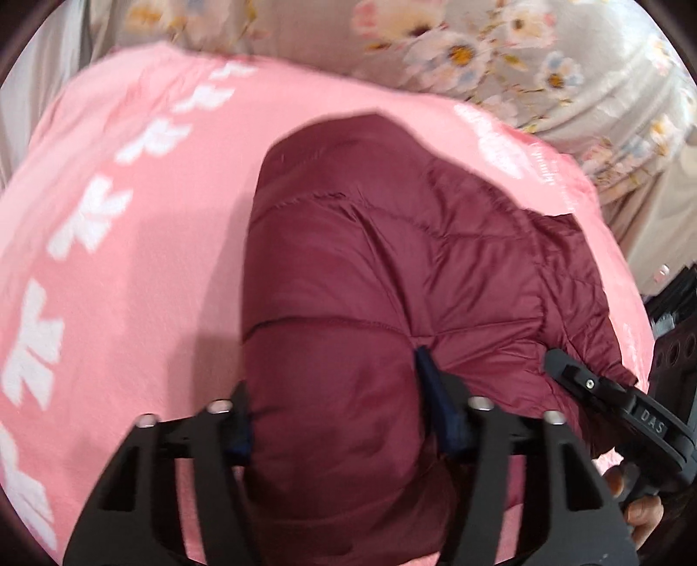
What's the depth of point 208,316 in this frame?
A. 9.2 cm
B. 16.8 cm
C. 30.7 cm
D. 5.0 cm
B.

